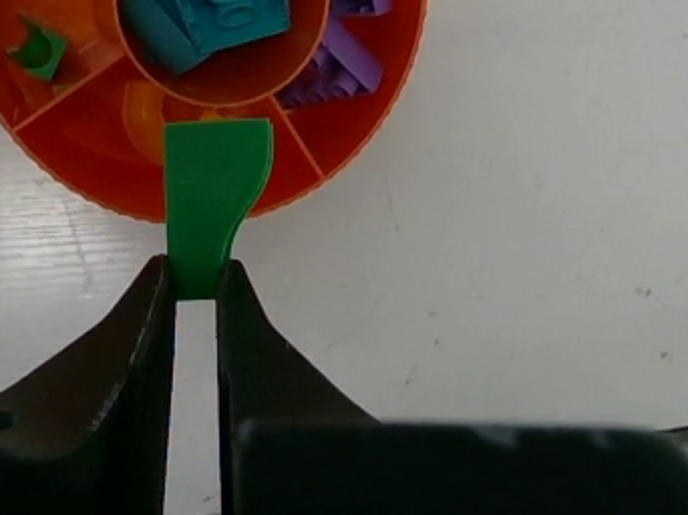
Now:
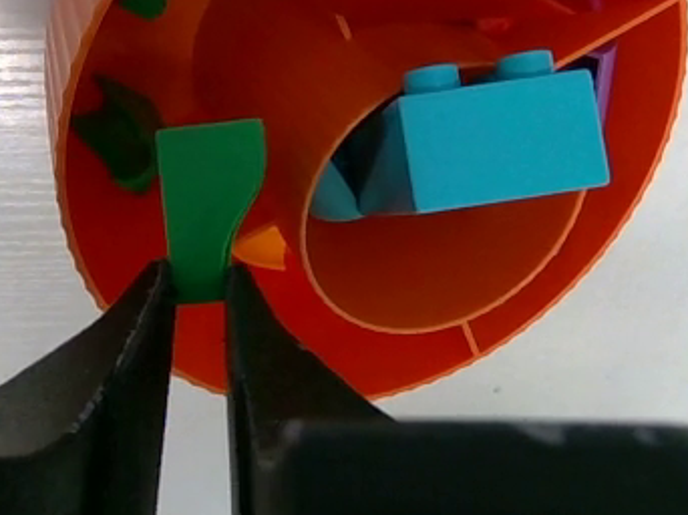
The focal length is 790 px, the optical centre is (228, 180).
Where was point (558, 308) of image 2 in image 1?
[468, 227]
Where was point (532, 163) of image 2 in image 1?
out of view
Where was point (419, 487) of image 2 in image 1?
on the gripper
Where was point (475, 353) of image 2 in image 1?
[316, 171]
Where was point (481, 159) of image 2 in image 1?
out of view
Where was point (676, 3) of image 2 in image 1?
out of view
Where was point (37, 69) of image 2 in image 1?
out of view
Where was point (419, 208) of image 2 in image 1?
out of view
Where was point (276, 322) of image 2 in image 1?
on the gripper
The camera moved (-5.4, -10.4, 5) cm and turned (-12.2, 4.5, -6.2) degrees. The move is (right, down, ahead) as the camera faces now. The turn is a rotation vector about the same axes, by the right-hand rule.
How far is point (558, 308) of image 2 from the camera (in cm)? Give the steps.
Same point in image 1: (468, 227)
Lens distortion: small
Without the rotation = (468, 227) rotated by (12.2, -4.5, 6.2) degrees = (406, 81)
Parallax in y = 81 - 308 = -227 px
Pixels from centre = 81 - 180 = -99 px
Depth = (focal length * move down - pixels from centre * move ahead) / parallax = (790 * (-10.4) - (-99) * 5) / (-227) = (-8216 - (-495)) / (-227) = -7721 / (-227) = 34.0 cm
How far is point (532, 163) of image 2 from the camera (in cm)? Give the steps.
Same point in image 1: out of view, so can't triangulate
Depth by eye ~ 12.5 cm
